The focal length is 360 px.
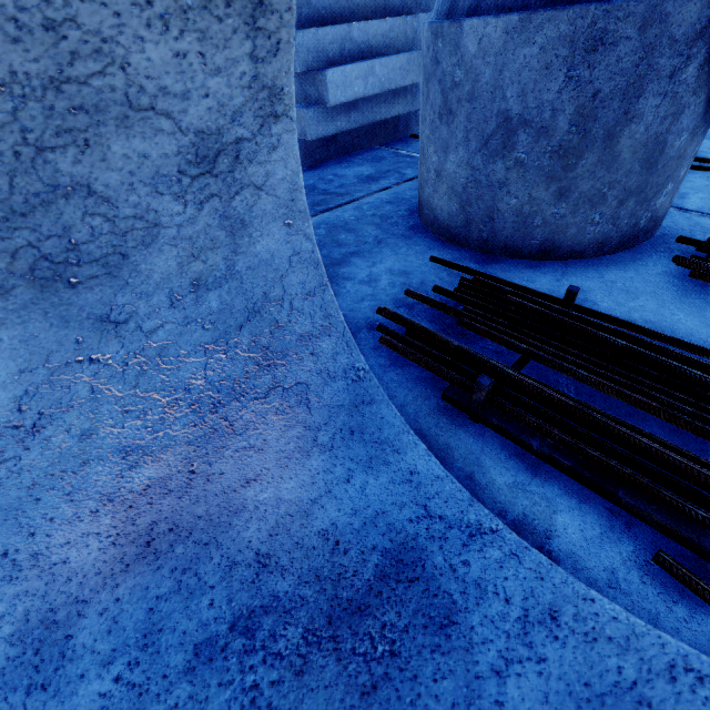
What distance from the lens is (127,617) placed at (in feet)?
2.85

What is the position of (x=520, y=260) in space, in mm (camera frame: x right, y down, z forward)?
(1049, -600, 2246)

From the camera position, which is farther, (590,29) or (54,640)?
(590,29)

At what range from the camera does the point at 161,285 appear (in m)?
0.91

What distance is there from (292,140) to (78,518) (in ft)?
3.63

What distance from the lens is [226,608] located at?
900mm

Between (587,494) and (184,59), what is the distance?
5.11 ft

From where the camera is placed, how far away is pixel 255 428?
3.55 ft

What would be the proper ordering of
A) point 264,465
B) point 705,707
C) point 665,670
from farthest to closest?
point 264,465 → point 665,670 → point 705,707

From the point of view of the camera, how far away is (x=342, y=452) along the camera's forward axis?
1.13m

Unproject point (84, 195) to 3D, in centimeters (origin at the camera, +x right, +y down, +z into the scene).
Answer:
(-55, -33, 73)

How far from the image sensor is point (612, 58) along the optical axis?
60.9 inches

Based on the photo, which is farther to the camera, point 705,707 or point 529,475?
point 529,475

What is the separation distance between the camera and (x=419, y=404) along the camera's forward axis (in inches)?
58.9

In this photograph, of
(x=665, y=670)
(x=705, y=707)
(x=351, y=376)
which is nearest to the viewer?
(x=705, y=707)

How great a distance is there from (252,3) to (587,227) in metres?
2.07

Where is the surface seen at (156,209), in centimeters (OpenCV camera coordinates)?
(-46, -34, 82)

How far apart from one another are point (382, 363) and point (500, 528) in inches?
34.5

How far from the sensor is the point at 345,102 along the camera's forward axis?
397cm

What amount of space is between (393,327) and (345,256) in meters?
0.87

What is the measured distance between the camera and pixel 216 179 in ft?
2.83

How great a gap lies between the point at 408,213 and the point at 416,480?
7.95ft

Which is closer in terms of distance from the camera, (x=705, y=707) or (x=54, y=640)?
(x=705, y=707)
